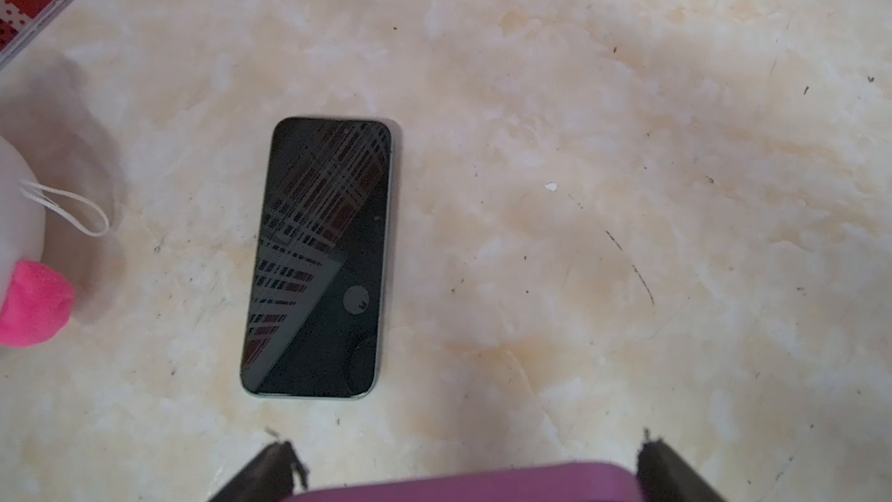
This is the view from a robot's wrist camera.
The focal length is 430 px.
The distance from the fingertips to the phone seen at <460, 492> is 1.9 centimetres.
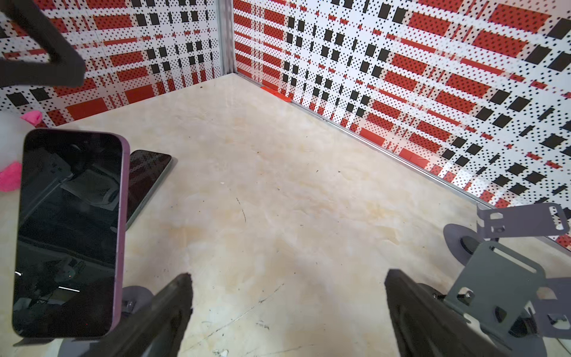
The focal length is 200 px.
The distance from the fingertips to the phone seen at <69, 231> is 17.5 centimetres.
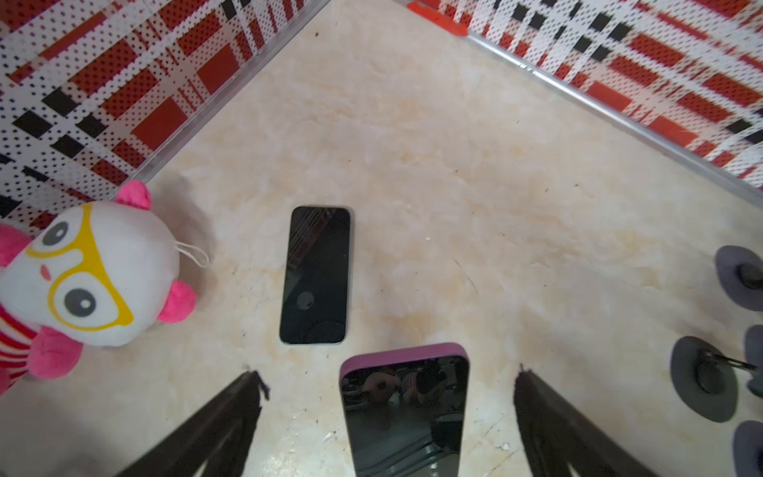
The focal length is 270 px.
The distance from the fingertips to the pink-and-white plush toy seen at <83, 272> is 27.4 centimetres.
